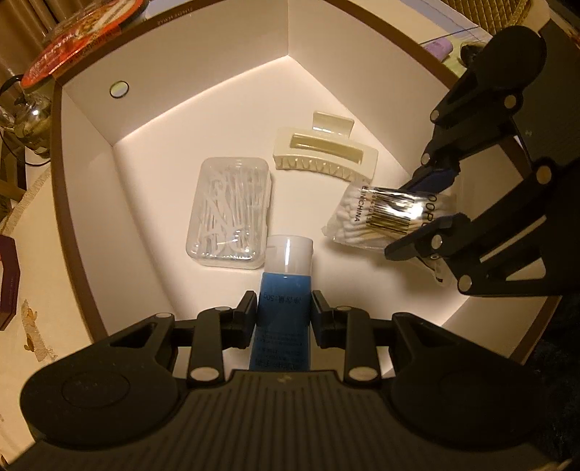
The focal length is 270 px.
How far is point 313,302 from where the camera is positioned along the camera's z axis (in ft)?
0.43

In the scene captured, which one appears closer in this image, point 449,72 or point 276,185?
point 449,72

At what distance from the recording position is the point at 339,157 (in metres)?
0.21

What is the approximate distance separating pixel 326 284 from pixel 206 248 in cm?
9.4

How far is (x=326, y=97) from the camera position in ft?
0.85

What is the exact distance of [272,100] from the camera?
25.9 cm

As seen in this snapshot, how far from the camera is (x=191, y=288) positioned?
0.665ft

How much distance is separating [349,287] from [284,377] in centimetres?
15.3

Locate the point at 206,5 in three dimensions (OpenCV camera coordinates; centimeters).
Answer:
(-7.0, -20.2, 17.2)

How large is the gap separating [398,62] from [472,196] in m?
0.12

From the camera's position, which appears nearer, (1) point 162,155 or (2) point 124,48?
(2) point 124,48

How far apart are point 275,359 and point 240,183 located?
13.4 centimetres

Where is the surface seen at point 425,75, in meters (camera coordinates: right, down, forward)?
(0.097, -0.108, 0.146)

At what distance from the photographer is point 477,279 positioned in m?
0.09

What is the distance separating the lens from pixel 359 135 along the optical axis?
24.4cm

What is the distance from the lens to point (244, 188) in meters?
0.20

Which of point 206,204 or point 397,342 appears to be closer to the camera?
point 397,342

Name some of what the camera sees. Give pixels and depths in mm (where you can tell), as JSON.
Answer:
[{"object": "lilac tube", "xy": [438, 49], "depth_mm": 269}, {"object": "round red-lidded container", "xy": [79, 37]}, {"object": "dark red box", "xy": [7, 282]}, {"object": "white cap", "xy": [290, 256], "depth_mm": 141}]
